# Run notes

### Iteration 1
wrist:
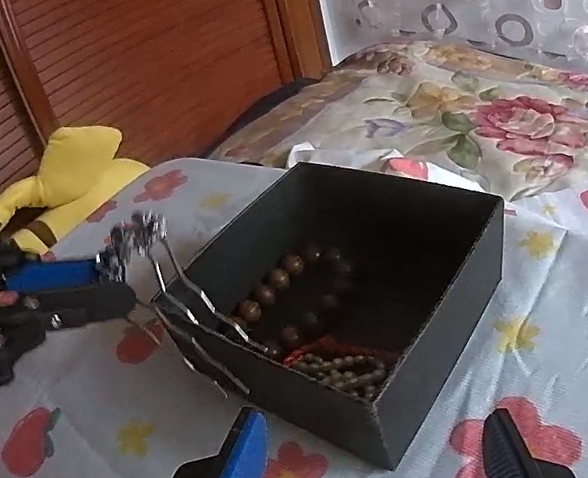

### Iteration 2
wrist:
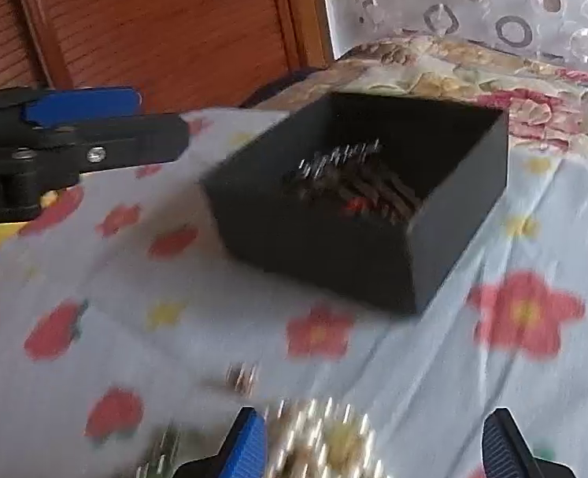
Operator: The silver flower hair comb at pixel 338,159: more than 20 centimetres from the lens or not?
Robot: yep
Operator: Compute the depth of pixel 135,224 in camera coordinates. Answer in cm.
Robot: 36.3 centimetres
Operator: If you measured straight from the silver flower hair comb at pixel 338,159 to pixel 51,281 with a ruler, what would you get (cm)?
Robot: 22.9 centimetres
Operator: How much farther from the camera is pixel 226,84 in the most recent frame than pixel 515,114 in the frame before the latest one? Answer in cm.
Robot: 24.6 centimetres
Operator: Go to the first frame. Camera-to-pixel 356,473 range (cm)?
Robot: 19.0 centimetres
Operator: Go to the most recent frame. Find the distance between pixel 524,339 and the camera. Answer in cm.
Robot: 19.4 centimetres
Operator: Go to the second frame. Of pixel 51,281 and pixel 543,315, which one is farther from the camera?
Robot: pixel 51,281
